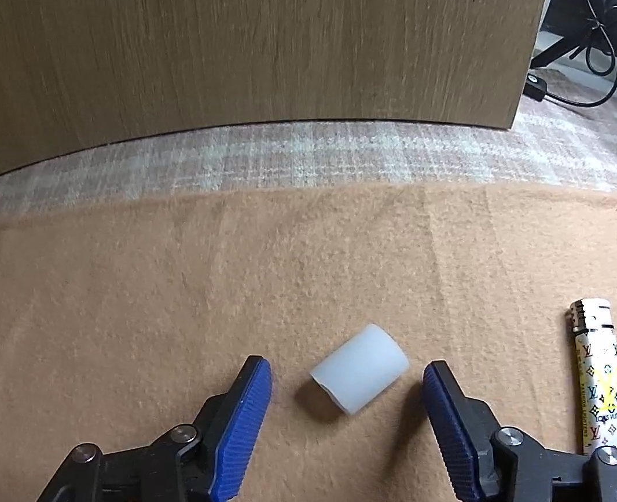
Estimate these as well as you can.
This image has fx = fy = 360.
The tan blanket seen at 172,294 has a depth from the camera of 142 mm.
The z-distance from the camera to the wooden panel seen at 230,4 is 142 mm.
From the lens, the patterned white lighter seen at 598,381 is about 102 mm away.
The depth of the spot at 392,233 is 152 mm.
